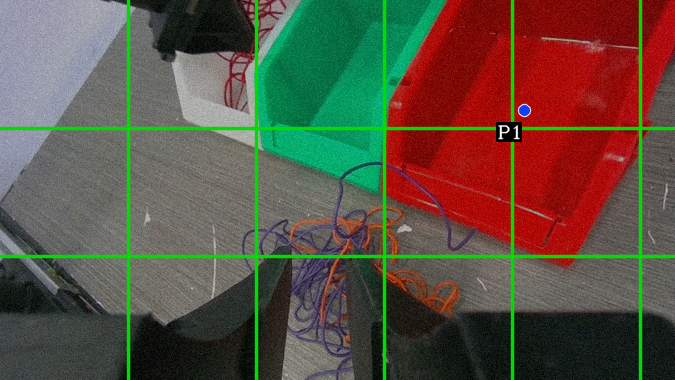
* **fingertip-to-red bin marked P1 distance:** 20.9 cm
